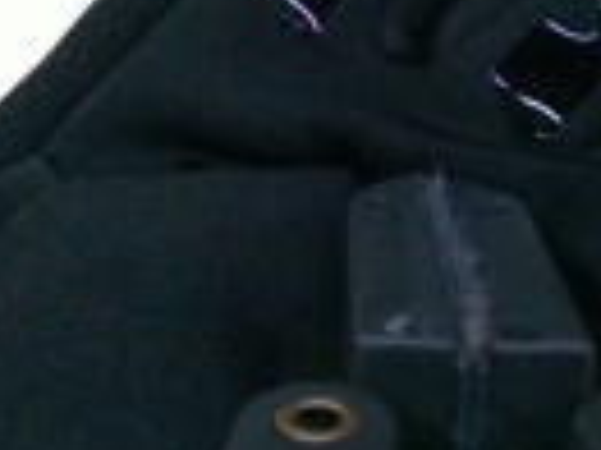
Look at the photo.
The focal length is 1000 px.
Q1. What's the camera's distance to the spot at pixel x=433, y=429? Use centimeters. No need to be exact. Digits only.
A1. 8

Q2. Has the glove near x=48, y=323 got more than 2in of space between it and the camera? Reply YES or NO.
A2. YES

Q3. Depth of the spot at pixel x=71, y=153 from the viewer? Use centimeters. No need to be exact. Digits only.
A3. 11

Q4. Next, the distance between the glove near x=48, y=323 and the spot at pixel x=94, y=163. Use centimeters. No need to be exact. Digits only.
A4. 2

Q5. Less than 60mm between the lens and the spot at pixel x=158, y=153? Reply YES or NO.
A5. NO

